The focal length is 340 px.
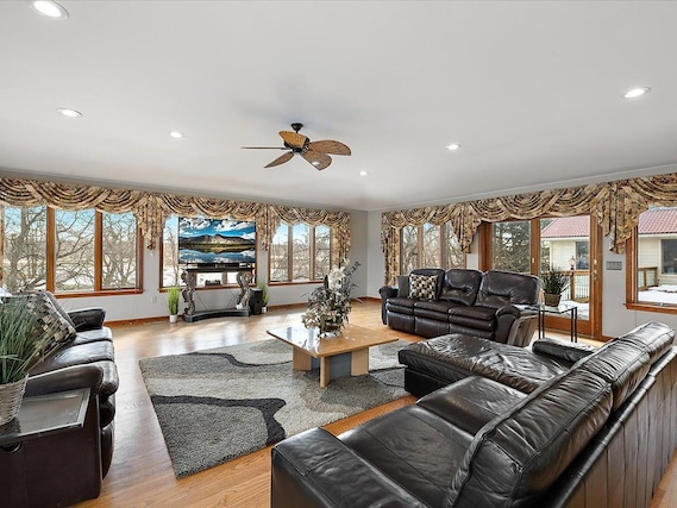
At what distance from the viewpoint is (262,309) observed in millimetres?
6853

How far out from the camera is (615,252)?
4901mm

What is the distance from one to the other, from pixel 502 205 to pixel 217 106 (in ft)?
16.5

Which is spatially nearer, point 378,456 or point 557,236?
point 378,456

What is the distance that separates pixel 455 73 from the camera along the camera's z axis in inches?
91.6

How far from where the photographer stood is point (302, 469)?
114 centimetres

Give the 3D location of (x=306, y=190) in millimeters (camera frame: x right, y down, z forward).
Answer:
(-621, -1208, 6493)

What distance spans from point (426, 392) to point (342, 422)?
2.56 feet

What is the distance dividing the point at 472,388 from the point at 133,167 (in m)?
4.98

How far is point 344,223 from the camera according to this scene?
830 cm

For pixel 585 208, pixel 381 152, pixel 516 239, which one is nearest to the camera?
pixel 381 152

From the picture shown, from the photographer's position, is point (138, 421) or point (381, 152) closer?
point (138, 421)

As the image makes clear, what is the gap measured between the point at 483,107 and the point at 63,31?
2.93 meters

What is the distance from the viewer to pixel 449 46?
203cm

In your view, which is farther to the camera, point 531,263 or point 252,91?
point 531,263

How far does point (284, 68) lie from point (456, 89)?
1279 millimetres

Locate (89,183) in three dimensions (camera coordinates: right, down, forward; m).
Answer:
(-4.04, -1.14, 5.43)

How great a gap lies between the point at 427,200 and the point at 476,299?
2.81m

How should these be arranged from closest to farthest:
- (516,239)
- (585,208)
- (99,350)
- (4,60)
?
1. (4,60)
2. (99,350)
3. (585,208)
4. (516,239)

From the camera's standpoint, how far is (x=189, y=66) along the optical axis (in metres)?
2.22

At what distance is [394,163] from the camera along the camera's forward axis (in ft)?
15.3

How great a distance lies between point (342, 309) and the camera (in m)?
3.47

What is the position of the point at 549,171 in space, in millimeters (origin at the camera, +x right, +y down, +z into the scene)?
(2972, -1160, 4862)
